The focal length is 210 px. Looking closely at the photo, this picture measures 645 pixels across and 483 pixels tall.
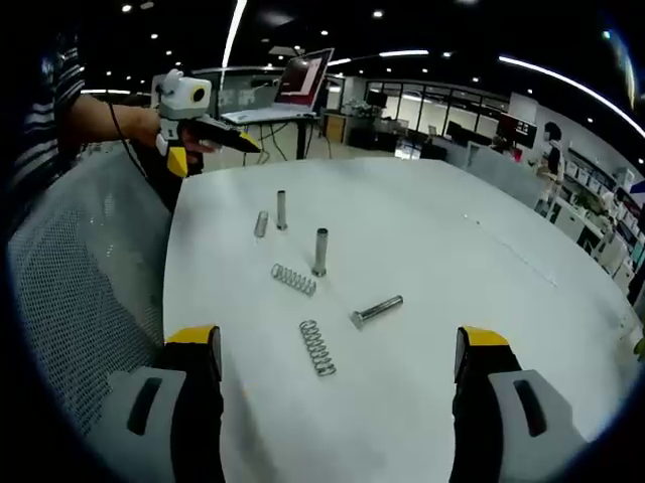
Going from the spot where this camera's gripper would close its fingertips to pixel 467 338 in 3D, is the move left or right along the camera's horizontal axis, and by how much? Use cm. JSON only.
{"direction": "right", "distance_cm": 6.2}

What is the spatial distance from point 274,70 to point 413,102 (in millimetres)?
3785

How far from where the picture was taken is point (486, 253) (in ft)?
1.133

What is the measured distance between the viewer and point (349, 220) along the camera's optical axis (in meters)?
0.377

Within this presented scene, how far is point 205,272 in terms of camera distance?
231 millimetres

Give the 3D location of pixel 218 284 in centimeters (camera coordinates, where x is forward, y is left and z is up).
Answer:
(22.0, 13.1, -5.3)

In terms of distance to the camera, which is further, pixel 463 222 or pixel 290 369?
pixel 463 222

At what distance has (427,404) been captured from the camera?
129 millimetres

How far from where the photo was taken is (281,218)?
0.999 feet

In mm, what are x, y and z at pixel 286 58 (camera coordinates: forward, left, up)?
(4023, 1165, 4717)

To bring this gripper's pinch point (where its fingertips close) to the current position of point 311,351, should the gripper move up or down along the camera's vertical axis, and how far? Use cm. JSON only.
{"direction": "down", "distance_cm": 3.9}

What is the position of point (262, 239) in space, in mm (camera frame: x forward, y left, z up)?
(301, 100, -2)

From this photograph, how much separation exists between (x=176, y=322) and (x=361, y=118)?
5.395 m

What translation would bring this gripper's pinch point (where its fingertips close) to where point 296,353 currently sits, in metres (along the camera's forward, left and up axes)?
(0.042, 0.034, -0.040)

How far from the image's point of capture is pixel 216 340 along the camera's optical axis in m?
0.089

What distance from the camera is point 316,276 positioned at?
0.811 ft

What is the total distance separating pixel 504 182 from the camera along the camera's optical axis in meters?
0.806

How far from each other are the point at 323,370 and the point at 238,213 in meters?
0.301

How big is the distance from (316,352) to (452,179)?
93.4 centimetres

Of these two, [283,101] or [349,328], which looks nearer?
[349,328]

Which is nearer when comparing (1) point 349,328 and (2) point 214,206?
(1) point 349,328

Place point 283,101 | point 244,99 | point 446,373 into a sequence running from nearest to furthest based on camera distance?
point 446,373 → point 283,101 → point 244,99

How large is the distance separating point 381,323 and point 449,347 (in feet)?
0.270

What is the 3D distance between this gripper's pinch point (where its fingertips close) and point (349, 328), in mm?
78

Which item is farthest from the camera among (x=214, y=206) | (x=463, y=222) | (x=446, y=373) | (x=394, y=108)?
(x=394, y=108)

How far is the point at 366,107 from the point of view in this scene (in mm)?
4349

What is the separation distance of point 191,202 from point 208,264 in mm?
219
